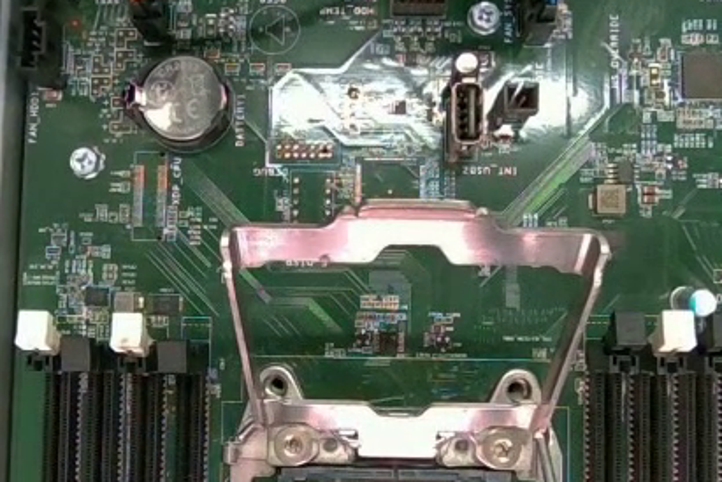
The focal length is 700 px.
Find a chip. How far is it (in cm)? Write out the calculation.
Location: (705, 69)
Edges: (706, 51), (706, 99)
Apparent span = 99 - 51 = 48 px
Real span ~ 1.1 cm
Depth = focal length * real span / apparent span = 700 * 1.1 / 48 = 16.0 cm
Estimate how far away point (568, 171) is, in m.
0.163
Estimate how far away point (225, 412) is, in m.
0.161
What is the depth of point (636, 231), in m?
0.162
